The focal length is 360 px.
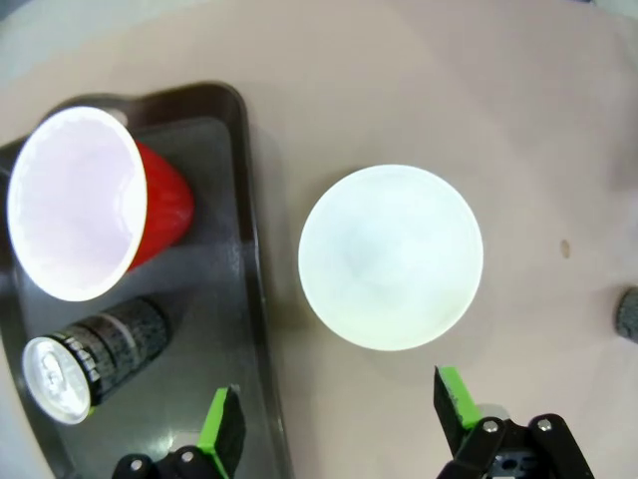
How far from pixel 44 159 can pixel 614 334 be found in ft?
1.651

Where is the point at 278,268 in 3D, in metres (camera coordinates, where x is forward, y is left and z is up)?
(0.246, 0.023, -0.015)

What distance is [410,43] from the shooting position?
236mm

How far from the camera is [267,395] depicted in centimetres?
25.0

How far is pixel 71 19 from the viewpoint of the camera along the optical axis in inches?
8.65

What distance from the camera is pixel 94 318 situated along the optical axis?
194 mm

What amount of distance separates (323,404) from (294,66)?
9.84 inches

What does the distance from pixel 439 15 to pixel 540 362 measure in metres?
0.311

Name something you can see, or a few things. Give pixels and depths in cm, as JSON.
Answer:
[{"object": "small white bowl", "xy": [391, 255], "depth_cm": 24.1}]

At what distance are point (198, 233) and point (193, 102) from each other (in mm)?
92

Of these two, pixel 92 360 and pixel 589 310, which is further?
pixel 589 310

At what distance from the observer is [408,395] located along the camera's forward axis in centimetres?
26.4

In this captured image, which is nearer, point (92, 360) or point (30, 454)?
point (92, 360)

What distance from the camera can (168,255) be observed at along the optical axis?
9.52 inches

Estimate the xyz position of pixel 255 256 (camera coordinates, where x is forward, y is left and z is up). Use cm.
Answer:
(23.8, 3.7, -0.6)

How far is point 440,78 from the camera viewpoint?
24.0 centimetres

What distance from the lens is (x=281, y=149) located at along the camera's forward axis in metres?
0.240
